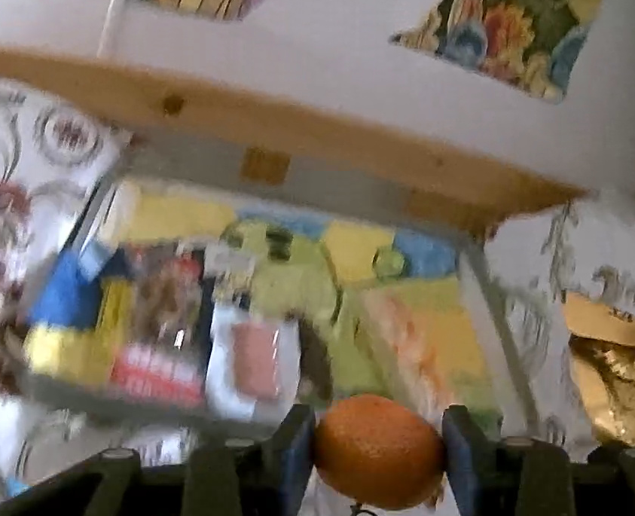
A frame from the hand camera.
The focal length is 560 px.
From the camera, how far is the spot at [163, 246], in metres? That's 0.464 metres.
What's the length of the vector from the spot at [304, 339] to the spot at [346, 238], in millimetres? ~153 millimetres
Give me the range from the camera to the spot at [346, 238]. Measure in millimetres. The camera is 537 millimetres from the spot at [346, 238].
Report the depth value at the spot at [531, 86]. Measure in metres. Around 0.634 metres.
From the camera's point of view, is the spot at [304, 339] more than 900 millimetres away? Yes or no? no
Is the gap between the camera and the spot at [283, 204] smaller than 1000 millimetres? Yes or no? yes
